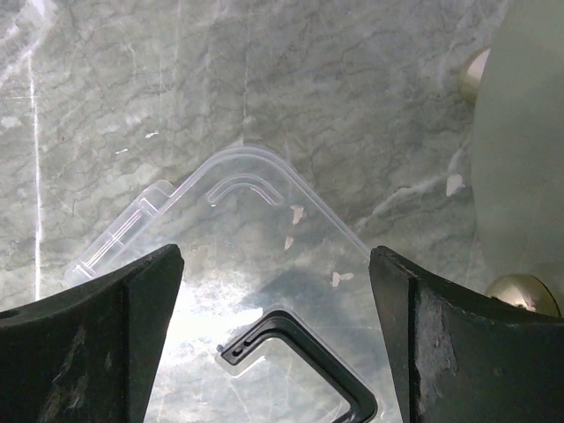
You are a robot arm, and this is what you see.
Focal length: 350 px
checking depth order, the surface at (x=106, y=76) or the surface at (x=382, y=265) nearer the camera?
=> the surface at (x=382, y=265)
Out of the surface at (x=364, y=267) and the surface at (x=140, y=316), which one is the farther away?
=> the surface at (x=364, y=267)
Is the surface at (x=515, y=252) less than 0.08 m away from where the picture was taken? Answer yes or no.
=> no
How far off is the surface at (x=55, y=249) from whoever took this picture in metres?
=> about 0.178 m
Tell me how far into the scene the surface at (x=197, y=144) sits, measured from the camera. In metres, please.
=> about 0.165 m
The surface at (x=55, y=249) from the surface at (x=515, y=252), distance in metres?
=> about 0.211 m
